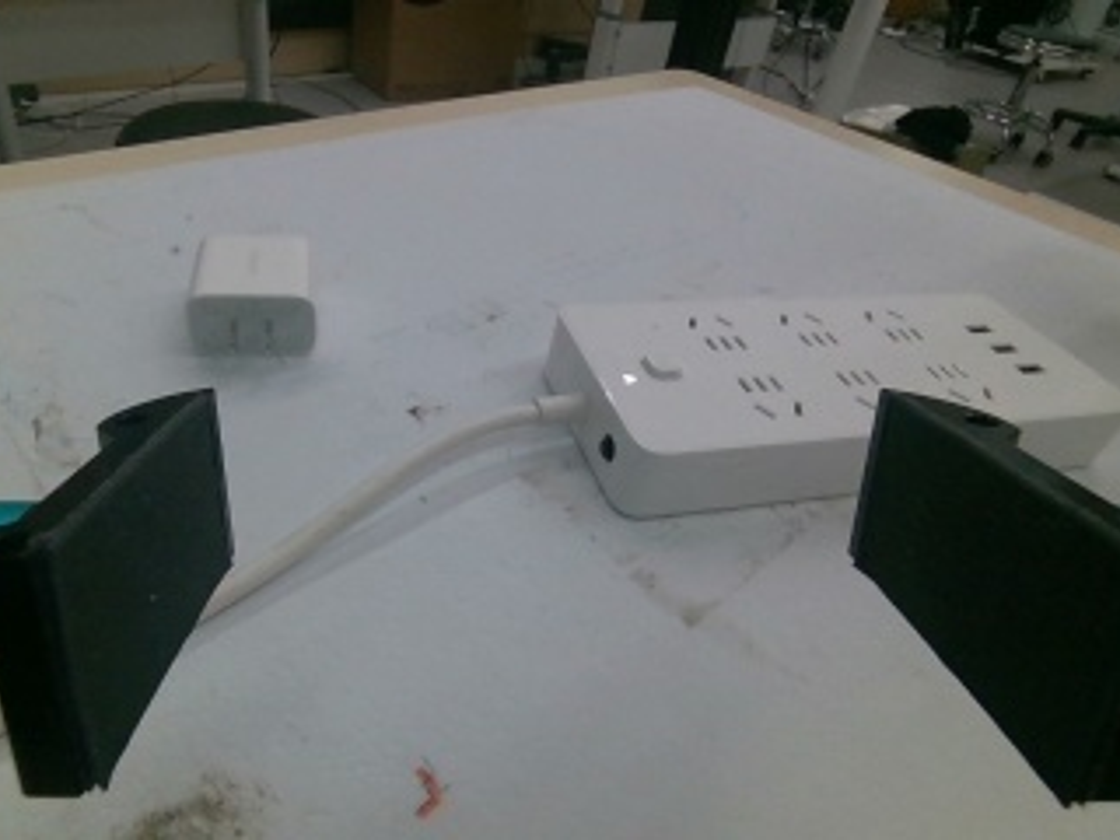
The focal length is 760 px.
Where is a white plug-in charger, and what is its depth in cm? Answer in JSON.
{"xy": [253, 320], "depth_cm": 28.4}
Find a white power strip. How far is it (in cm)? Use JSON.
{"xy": [733, 386], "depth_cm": 26.6}
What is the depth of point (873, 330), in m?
0.309
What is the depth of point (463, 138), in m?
0.506
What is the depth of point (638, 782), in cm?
18.3
